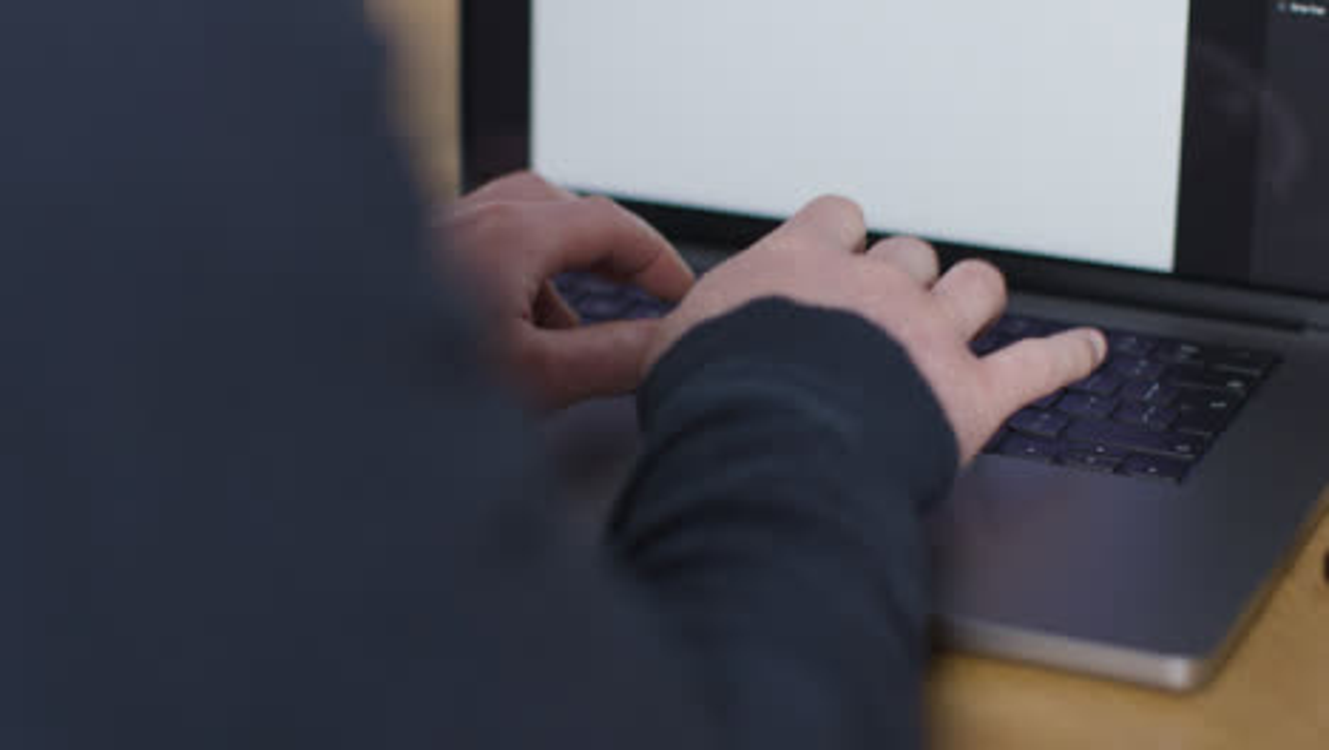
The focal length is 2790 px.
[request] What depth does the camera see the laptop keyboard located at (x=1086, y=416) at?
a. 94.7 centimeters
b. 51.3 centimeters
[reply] a
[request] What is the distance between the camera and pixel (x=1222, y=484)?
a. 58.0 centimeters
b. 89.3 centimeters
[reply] b
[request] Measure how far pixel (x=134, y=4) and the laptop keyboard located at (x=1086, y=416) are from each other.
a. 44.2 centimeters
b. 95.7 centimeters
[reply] a
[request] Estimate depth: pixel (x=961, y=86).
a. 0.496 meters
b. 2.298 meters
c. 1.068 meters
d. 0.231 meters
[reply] c
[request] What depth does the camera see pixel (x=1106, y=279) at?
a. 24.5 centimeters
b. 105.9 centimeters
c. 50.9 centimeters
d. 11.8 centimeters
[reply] b
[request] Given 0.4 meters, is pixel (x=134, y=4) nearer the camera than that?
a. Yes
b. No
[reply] b
